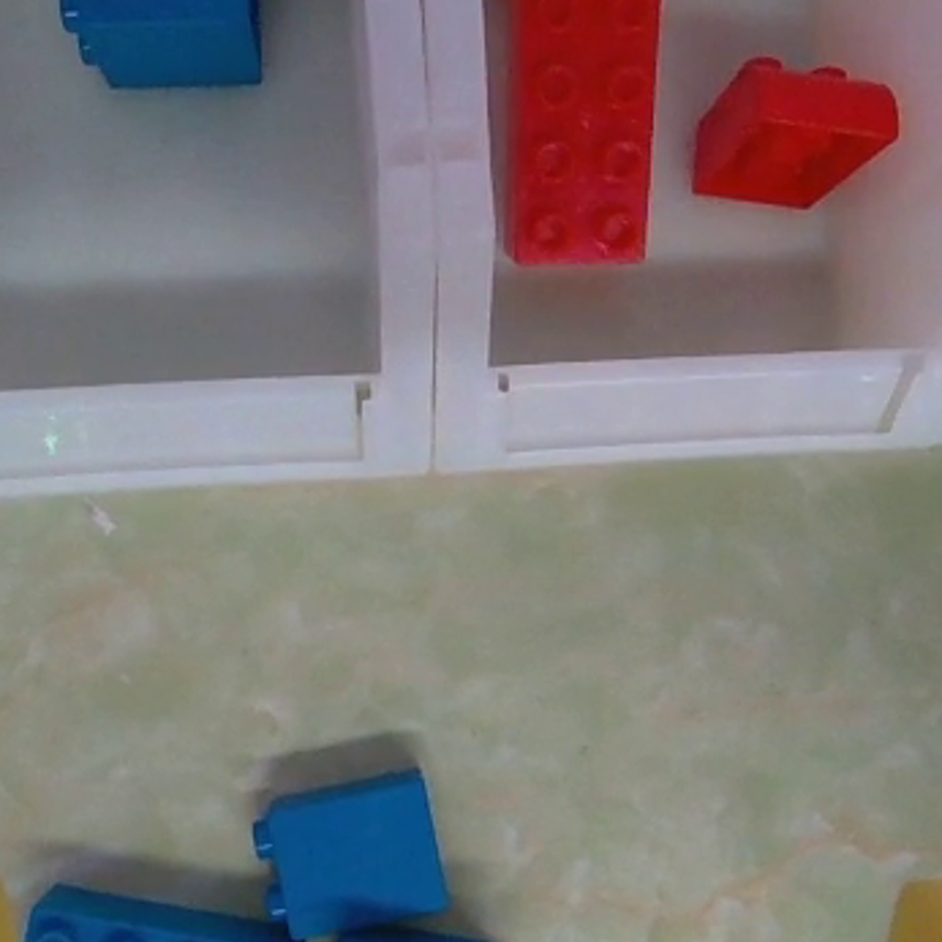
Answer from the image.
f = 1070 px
Is the long red brick at 586,123 to the left of the fingers? Answer yes or no. Answer: No
What lateral direction in this image must the small blue square brick at 358,848 travel to become aligned with the gripper? Answer: Right
In the image, should the long red brick at 586,123 move up or down to reach the small blue square brick at 358,848? Answer: Down
